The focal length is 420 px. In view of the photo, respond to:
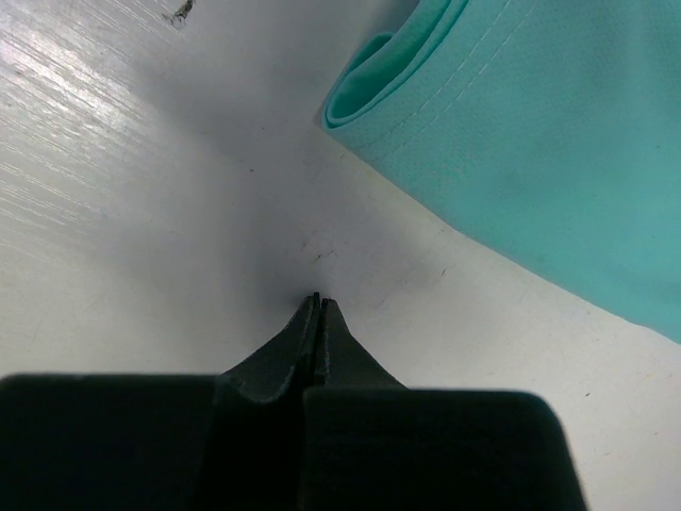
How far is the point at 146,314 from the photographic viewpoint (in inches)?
5.33

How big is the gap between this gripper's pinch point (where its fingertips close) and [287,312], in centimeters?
1.3

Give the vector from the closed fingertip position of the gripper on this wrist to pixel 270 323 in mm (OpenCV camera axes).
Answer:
(-19, 6, 2)

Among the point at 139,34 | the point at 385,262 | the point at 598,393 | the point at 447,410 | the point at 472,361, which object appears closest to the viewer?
the point at 447,410

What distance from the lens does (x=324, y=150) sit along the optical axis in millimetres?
121

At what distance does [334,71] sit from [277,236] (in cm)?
5.2

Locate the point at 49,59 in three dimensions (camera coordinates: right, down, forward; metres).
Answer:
(-0.064, -0.044, 0.092)

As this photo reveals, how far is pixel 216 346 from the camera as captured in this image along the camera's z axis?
0.151m

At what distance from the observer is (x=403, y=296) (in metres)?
0.162

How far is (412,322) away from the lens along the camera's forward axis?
171mm

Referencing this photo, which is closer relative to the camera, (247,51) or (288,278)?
(247,51)

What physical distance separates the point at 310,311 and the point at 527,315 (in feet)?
0.372

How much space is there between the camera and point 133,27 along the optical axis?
93 mm

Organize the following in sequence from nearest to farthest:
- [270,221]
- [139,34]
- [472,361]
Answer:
[139,34], [270,221], [472,361]

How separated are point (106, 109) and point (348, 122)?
0.059 metres

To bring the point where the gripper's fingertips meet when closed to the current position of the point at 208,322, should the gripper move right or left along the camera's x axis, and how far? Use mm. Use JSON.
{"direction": "left", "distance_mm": 39}

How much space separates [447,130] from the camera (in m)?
0.113

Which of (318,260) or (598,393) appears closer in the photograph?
(318,260)

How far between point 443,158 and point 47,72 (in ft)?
0.328

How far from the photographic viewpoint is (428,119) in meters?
0.109

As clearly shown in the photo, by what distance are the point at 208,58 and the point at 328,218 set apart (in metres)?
0.057

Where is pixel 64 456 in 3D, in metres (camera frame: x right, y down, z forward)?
(-0.020, 0.014, 0.030)

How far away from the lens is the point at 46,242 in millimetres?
114

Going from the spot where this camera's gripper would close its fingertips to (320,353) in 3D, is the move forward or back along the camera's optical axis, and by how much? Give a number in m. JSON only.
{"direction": "back", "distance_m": 0.055}

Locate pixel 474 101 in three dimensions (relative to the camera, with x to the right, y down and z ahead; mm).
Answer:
(36, -42, 110)
